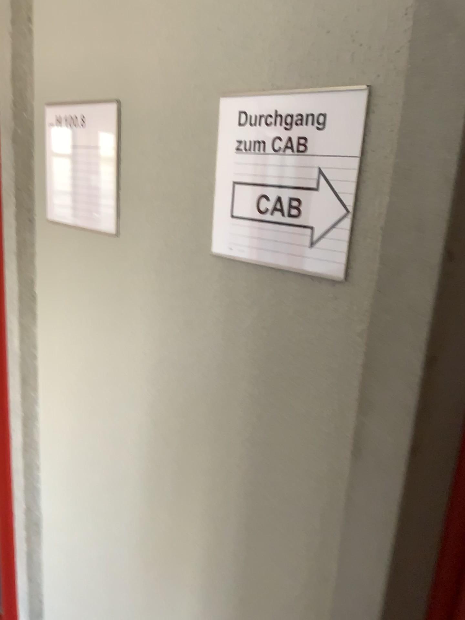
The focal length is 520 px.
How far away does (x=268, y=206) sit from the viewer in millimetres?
660

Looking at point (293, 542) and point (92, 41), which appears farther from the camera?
point (92, 41)

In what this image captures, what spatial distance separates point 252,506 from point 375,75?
0.59 metres

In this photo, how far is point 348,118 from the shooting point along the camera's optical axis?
1.88 ft

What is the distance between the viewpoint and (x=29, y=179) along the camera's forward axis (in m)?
1.01

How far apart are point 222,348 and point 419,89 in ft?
1.38

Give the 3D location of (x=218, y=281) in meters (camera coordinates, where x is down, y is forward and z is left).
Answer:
(-0.03, 0.74, 0.02)

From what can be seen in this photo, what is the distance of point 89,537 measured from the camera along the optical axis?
1.07 meters

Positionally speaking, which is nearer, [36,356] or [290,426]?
[290,426]

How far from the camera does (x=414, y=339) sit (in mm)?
521

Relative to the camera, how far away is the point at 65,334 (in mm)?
1028

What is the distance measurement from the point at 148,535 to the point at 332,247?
25.4 inches

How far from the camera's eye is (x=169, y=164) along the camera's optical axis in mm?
775

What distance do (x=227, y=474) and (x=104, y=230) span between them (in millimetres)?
454

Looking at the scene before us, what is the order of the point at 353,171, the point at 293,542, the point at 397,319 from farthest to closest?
the point at 293,542 → the point at 353,171 → the point at 397,319

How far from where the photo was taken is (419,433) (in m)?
0.54

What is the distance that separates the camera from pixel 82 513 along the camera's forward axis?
1.08 m

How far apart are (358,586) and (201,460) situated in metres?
0.29

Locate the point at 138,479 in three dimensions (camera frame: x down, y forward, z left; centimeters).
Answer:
(32, 94, 17)

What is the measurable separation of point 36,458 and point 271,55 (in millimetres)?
975

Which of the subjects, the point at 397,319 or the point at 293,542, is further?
the point at 293,542

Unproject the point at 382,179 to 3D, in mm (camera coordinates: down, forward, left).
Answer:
(-133, 556, -162)

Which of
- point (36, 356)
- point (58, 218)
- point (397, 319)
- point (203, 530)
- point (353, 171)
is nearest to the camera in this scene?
point (397, 319)
